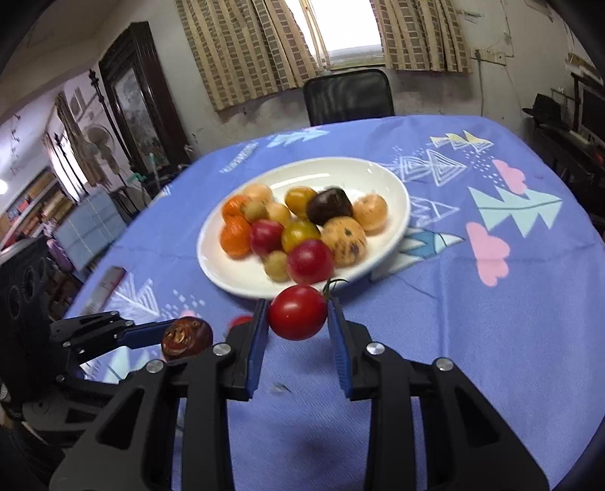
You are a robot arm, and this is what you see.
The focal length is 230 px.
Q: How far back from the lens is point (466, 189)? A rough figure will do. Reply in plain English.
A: In this image, the depth of point (466, 189) is roughly 25 cm.
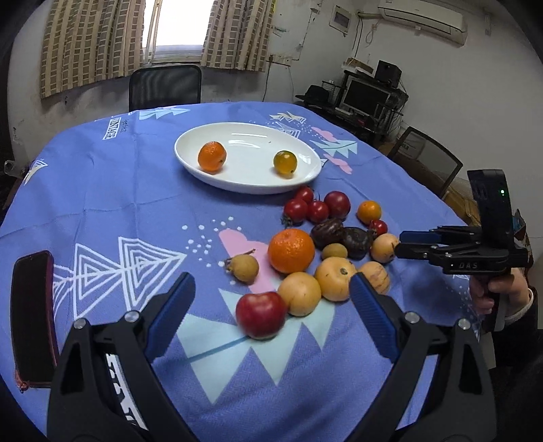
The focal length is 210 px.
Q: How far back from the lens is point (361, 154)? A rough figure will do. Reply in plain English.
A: In this image, the depth of point (361, 154) is roughly 51 cm.
